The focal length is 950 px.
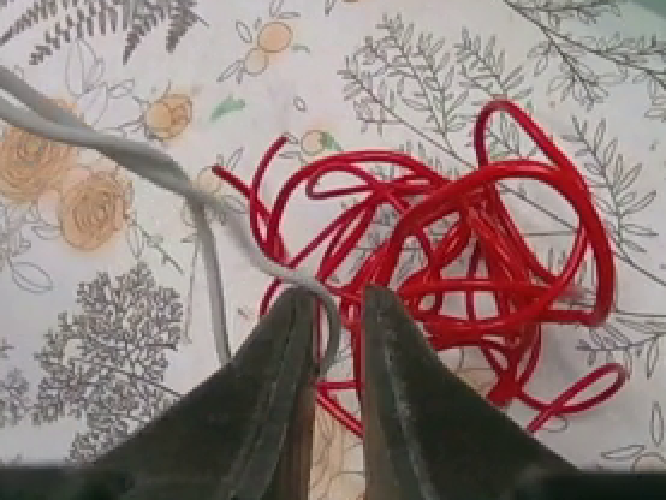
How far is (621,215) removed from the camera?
0.766 feet

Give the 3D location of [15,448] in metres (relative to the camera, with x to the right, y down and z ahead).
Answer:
(-0.097, 0.061, 0.295)

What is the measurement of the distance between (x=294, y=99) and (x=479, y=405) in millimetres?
205

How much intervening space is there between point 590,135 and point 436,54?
5.4 cm

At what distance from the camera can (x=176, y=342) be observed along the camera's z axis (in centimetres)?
28.1

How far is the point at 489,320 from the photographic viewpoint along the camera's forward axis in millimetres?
226

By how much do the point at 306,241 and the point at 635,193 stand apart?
0.09m

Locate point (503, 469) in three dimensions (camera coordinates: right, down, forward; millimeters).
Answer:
(14, 18, 79)

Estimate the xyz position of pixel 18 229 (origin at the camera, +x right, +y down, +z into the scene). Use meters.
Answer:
(-0.108, -0.007, 0.325)

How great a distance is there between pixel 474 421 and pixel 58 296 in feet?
0.78

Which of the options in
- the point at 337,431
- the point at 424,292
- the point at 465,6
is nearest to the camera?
the point at 424,292

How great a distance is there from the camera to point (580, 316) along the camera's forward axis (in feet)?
0.74

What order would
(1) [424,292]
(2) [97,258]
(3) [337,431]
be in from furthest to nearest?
(2) [97,258] → (3) [337,431] → (1) [424,292]

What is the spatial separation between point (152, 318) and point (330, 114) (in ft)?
0.27

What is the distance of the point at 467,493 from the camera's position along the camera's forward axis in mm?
72

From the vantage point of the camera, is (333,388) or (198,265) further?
(198,265)

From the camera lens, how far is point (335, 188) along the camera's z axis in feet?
0.89

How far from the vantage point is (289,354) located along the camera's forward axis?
0.11m

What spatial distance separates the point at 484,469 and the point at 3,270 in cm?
27.2

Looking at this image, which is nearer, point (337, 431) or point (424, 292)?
point (424, 292)

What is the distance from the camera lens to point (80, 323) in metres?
0.30

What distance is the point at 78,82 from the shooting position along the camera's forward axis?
33.4cm
